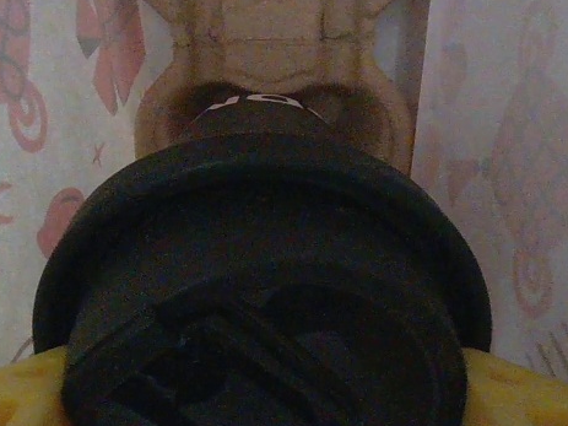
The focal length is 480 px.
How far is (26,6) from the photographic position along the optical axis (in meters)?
0.107

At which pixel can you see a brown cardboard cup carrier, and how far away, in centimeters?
(272, 55), 17.7 centimeters

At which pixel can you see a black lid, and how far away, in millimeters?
(266, 325), 69 millimeters

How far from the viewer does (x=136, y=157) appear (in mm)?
190

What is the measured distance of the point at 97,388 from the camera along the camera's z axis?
0.070m

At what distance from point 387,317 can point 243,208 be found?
0.088 ft

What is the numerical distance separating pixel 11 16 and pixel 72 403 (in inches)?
3.24

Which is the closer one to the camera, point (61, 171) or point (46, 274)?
point (46, 274)

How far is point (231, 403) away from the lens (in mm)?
76

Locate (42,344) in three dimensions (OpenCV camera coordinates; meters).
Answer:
(-0.046, 0.025, 0.090)

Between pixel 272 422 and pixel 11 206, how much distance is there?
7.3cm

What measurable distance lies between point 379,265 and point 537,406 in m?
0.031

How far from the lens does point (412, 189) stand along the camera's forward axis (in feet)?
0.265

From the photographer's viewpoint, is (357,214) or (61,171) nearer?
(357,214)

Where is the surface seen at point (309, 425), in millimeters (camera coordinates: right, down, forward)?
(4, 34, 78)

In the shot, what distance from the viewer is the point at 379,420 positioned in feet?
0.263

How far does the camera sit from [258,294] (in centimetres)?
6.9

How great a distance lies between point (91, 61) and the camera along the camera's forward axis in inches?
5.76

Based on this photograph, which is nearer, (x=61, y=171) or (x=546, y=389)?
(x=546, y=389)
